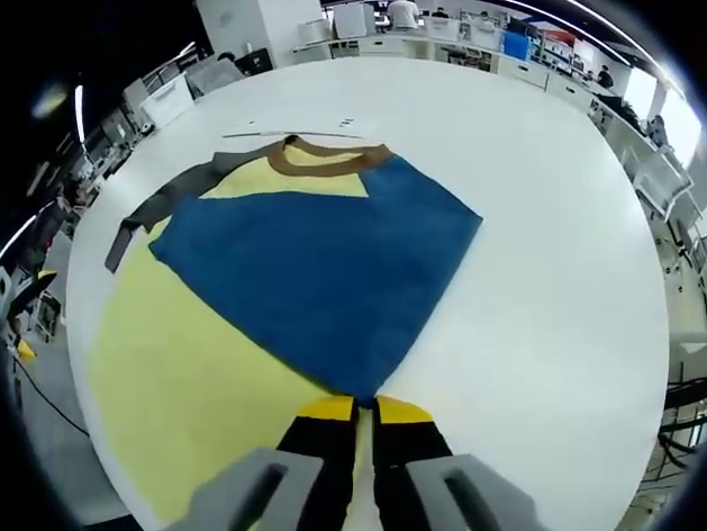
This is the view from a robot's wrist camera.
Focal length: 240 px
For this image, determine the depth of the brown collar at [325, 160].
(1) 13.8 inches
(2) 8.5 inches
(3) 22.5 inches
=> 2
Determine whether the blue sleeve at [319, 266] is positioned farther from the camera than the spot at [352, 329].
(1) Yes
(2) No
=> 1
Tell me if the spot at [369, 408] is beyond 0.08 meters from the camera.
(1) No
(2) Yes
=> 2
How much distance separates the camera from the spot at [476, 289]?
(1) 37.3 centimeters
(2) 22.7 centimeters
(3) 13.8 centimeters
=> 3
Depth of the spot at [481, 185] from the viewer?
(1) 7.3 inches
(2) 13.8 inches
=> 1
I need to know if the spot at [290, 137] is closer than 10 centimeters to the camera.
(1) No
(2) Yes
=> 1
